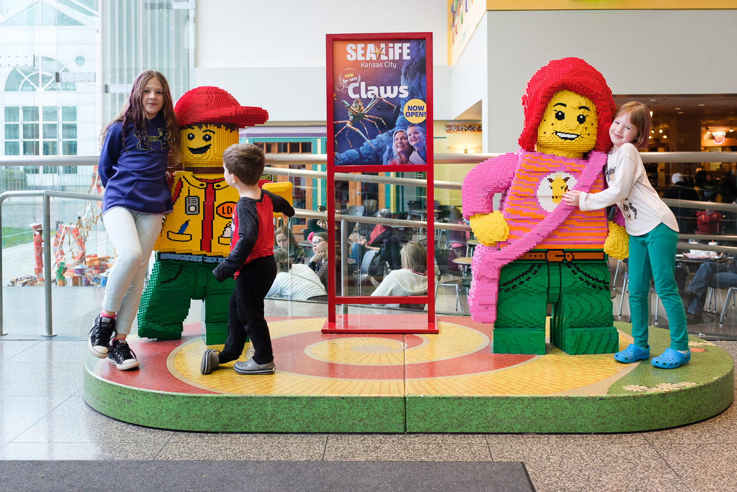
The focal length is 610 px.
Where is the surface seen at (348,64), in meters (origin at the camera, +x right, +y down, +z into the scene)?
(-0.11, -0.94, 3.18)

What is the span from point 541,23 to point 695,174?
3401 millimetres

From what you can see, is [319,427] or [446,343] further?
[446,343]

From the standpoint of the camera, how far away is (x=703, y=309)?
148 inches

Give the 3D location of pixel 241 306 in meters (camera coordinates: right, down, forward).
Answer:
(-0.51, 0.24, 2.47)

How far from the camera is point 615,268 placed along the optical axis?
358cm

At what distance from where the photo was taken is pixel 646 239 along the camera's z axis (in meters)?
2.58

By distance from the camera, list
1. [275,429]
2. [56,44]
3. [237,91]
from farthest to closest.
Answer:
[237,91] > [56,44] > [275,429]

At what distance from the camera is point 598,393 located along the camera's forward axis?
7.29 ft

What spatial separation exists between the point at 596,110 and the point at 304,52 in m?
8.65

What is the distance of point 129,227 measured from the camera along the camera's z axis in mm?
2645

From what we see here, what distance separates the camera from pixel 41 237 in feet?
14.3

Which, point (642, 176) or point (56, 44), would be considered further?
point (56, 44)

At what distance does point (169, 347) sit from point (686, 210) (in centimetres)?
307

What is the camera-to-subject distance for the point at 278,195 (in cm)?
288

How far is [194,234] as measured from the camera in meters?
2.93

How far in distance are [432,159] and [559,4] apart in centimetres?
442

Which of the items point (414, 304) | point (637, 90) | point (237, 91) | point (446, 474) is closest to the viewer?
point (446, 474)

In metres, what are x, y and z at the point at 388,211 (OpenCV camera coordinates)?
(0.12, -0.21, 3.73)

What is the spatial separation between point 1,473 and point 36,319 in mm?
2383

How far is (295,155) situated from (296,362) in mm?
1484

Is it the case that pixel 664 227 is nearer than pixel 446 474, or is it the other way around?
pixel 446 474

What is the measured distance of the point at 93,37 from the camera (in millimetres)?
8539
